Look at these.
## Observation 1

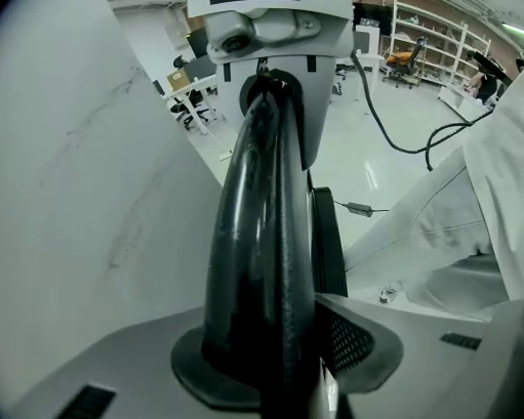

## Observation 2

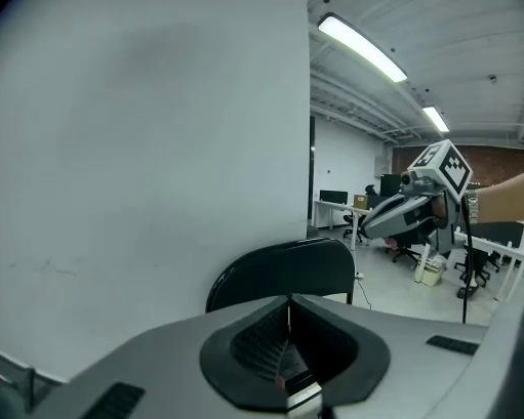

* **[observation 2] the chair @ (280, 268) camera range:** 32.9 cm
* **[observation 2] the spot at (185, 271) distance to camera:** 30.1 cm
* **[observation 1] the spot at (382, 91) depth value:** 177.9 cm
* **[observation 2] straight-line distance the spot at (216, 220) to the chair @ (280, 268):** 17.1 cm
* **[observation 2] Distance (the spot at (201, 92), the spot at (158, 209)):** 23.3 cm
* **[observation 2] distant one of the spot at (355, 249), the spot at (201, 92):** the spot at (355, 249)
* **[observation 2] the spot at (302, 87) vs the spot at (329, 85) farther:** the spot at (329, 85)
